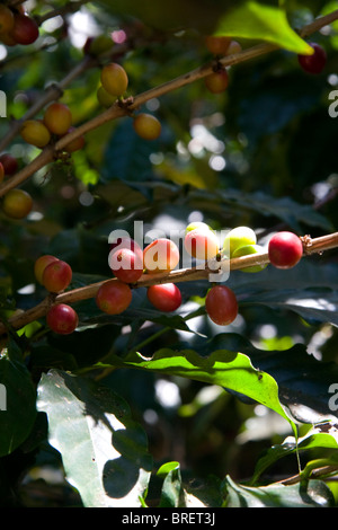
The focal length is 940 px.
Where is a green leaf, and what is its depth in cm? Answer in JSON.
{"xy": [214, 373], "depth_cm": 39.2}
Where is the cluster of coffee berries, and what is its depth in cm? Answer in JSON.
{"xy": [165, 263], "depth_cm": 37.2}
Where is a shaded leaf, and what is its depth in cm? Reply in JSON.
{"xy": [96, 440], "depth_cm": 36.6}
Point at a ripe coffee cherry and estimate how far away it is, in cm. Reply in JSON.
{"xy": [221, 305], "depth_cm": 37.3}
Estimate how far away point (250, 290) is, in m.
0.491
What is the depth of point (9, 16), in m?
0.421
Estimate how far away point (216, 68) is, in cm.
41.6
